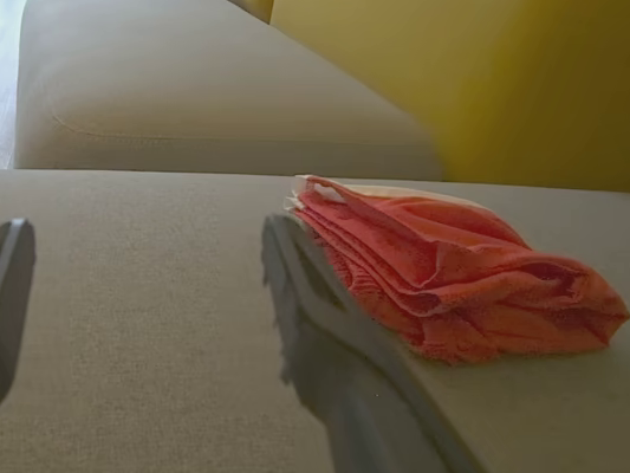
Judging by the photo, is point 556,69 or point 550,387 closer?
point 550,387

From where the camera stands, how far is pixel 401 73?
1.05m

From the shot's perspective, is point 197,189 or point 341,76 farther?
point 341,76

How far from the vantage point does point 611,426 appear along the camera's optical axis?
35.4 cm

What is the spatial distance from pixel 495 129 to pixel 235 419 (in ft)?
2.25

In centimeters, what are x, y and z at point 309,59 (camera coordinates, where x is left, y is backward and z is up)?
(0.9, -107.3, 32.2)

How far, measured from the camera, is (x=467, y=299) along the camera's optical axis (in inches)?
13.18

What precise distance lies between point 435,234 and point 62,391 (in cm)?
22.5

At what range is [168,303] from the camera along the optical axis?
333mm

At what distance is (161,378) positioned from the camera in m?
0.28

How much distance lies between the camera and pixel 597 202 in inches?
25.38

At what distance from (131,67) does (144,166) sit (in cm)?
21.5

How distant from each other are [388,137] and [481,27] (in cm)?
20.4

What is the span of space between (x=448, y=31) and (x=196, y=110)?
43.5 cm

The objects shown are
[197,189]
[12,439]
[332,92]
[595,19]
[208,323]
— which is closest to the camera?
[12,439]

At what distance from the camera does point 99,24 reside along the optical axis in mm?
988

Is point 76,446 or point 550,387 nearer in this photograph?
point 76,446

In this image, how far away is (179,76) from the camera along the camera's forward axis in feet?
2.64

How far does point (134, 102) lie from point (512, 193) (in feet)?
1.41

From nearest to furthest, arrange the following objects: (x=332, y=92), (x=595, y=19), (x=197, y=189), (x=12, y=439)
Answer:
(x=12, y=439), (x=197, y=189), (x=595, y=19), (x=332, y=92)

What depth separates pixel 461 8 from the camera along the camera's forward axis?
91.4cm

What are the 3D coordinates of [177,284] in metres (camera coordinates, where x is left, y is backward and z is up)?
(0.082, -0.351, -0.030)

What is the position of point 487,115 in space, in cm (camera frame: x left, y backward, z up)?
(-22.8, -87.1, 16.8)
